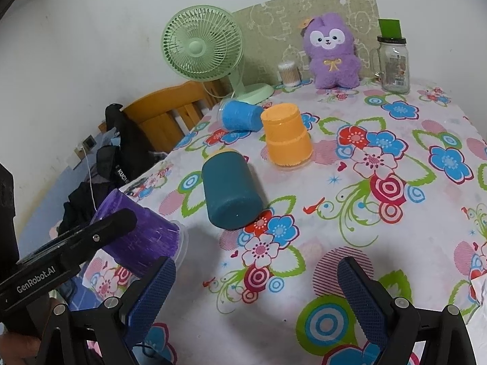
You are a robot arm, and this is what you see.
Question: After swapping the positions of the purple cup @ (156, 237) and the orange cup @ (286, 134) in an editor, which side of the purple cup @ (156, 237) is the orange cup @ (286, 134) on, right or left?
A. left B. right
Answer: A

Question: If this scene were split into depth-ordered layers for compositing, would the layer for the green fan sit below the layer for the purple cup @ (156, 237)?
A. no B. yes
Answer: B

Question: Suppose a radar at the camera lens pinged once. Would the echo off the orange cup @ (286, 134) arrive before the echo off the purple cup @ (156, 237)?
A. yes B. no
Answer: B

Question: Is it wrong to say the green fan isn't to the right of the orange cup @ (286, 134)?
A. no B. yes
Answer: A

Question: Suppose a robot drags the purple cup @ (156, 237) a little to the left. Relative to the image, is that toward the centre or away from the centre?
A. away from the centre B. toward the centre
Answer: A

